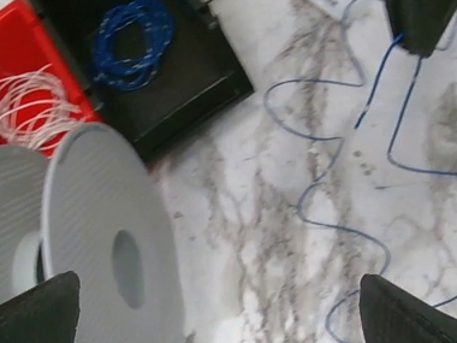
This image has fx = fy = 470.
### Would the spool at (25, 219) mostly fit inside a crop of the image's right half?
no

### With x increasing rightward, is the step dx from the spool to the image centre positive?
yes

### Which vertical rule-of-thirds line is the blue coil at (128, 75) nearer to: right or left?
left

